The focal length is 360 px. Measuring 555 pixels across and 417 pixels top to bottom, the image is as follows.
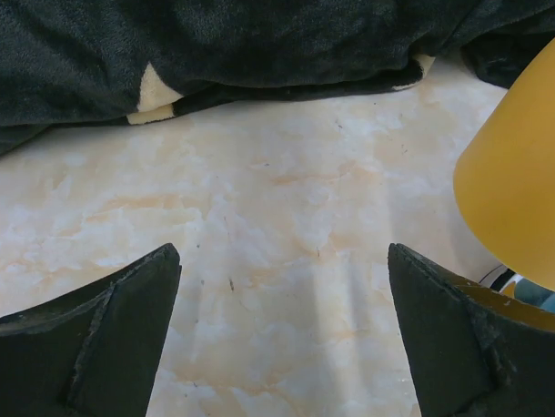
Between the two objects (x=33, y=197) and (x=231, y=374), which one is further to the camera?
(x=33, y=197)

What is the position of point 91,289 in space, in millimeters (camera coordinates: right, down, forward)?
(-51, 22, 97)

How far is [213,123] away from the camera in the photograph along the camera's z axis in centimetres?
28.1

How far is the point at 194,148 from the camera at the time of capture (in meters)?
0.268

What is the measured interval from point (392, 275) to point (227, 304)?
0.332 feet

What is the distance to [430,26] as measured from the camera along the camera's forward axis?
0.233m

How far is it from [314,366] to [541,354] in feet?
0.467

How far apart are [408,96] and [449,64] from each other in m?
0.061

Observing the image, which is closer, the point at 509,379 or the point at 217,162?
the point at 509,379

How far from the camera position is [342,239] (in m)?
0.226

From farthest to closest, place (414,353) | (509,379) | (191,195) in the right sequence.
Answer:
(191,195) > (414,353) > (509,379)

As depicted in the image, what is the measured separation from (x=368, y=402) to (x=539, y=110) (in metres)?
0.150

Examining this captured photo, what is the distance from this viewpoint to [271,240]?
226 mm

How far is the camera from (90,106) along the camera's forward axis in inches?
9.26

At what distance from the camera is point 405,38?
23.7 cm

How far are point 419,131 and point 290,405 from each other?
21.2 centimetres

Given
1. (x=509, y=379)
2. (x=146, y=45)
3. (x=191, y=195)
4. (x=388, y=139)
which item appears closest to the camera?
(x=509, y=379)

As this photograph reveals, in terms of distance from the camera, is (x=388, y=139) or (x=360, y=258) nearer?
(x=360, y=258)

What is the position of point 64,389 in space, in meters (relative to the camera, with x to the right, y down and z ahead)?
(-0.044, 0.037, 0.073)

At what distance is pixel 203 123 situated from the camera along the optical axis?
0.282 meters

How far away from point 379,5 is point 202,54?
0.114 metres

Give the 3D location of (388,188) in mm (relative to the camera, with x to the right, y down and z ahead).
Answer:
(77, -14, 245)

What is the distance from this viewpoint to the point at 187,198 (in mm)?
245
